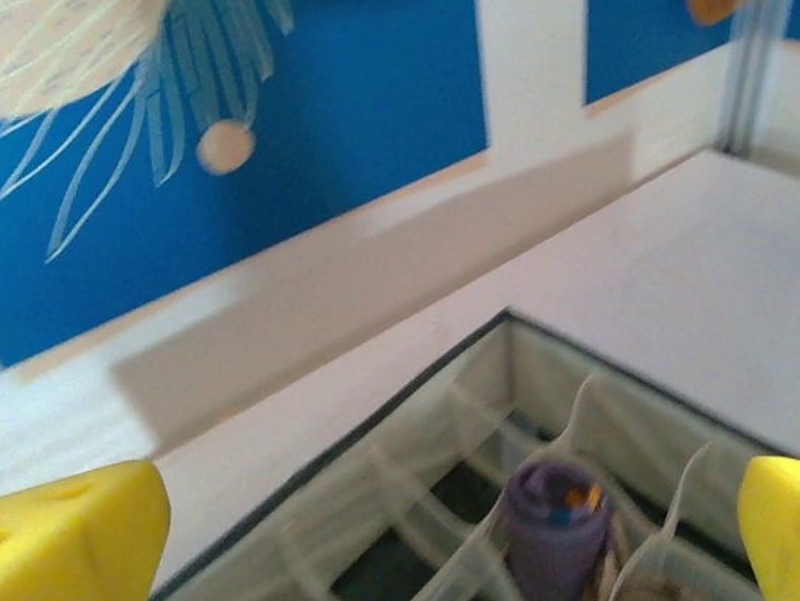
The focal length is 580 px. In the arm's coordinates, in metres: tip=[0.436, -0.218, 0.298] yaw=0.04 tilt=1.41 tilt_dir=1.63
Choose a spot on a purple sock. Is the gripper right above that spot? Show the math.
Purple sock: pixel (556, 529)
Going straight down, the gripper lands: below the image
Gap right in the image ≈ 0.029 m
Gap up in the image ≈ 0.098 m
Image right, in the arm's axes = (cos(yaw), sin(yaw)) = (cos(0.04), sin(0.04)) = (0.999, 0.040)
Image up, in the arm's axes = (-sin(yaw), cos(yaw)) = (-0.040, 0.999)
Move = gap right * image right + gap up * image up = 0.029 * (0.999, 0.040) + 0.098 * (-0.040, 0.999) = (0.025, 0.099) m
Target = tip + move = (0.436, -0.218) + (0.025, 0.099) = (0.461, -0.119) m
Distance to move = sqrt(0.025^2 + 0.099^2) = 0.102 m
Lined up (within 0.02 m)? 0.102 >= 0.02, so no
